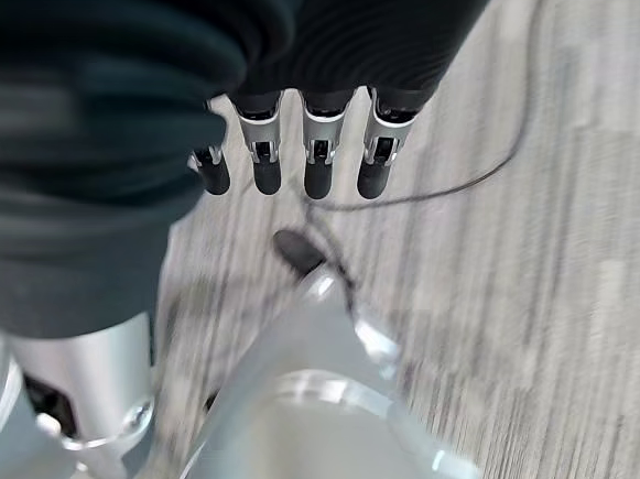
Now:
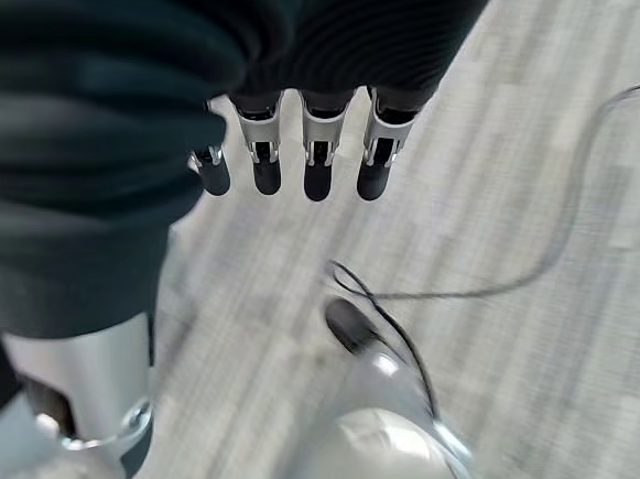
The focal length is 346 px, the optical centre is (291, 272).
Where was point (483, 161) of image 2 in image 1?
hidden
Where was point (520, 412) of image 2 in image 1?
[516, 298]
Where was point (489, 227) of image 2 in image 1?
[460, 131]
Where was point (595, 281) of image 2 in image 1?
[563, 162]
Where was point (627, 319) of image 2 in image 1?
[596, 192]
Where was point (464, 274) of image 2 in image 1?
[444, 183]
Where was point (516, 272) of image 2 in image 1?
[491, 170]
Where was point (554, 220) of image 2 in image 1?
[518, 112]
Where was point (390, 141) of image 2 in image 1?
on the gripper
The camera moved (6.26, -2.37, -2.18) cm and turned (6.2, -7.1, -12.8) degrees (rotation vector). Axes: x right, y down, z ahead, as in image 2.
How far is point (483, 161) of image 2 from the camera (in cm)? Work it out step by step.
In image 1: hidden, so can't triangulate
Estimated depth ≈ 62.0 cm
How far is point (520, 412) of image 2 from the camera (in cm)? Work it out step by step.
In image 1: (516, 298)
Lens distortion: small
Without the rotation = (516, 298) rotated by (-6.2, 7.1, 12.8) degrees = (571, 401)
Parallax in x = 571 − 520 = 51 px
Pixels from centre = 571 − 291 = 280 px
Depth = (focal length × move right − pixels from centre × move ahead) ÷ parallax = (346 × 6.26 − 280 × (-2.18)) ÷ 51 = (2165.96 − (-610.4)) ÷ 51 = 2776.36 ÷ 51 = 54.4 cm
